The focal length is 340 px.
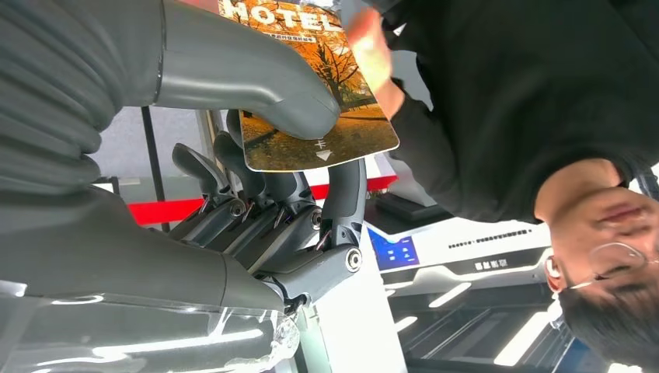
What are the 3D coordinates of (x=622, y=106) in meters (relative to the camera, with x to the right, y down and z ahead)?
(0.447, -0.128, 0.503)

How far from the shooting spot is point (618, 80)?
0.50 meters

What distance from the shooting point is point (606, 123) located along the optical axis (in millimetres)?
506

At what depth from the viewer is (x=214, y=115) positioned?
835 mm

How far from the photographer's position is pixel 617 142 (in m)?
0.51

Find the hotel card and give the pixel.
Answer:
(342, 74)

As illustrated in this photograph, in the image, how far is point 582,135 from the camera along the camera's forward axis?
513 millimetres

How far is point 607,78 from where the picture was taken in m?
0.51

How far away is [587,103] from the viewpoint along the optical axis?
0.51 metres

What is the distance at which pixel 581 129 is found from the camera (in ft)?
1.68
